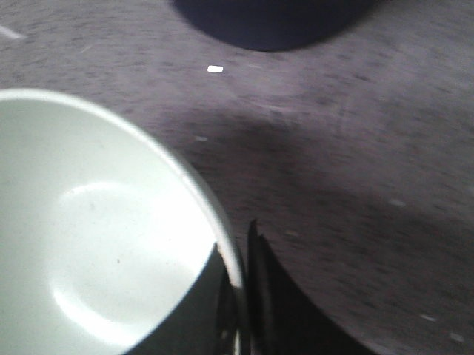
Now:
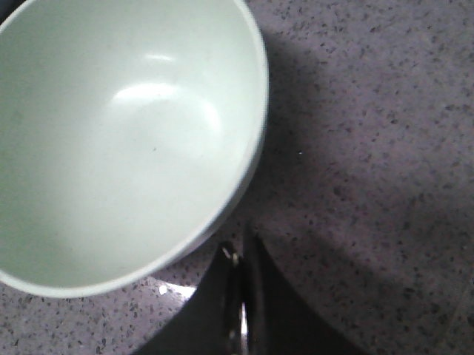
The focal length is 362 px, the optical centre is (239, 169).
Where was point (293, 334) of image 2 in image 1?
on the gripper
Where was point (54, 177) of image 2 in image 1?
out of view
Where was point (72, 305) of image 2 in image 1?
out of view
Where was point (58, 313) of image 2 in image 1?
out of view
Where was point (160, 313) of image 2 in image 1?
out of view
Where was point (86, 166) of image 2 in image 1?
out of view
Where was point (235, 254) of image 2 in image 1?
on the gripper
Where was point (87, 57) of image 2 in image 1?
out of view
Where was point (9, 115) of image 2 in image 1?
out of view
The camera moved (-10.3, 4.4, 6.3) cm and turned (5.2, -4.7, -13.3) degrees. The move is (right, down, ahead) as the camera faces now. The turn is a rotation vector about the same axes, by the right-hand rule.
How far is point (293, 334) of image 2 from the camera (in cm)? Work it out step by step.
Match in image 1: it moves with the camera, so can't triangulate
Estimated depth ≈ 6.6 cm
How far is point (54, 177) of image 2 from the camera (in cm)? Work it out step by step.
Match in image 1: out of view, so can't triangulate
Estimated depth ≈ 17.1 cm
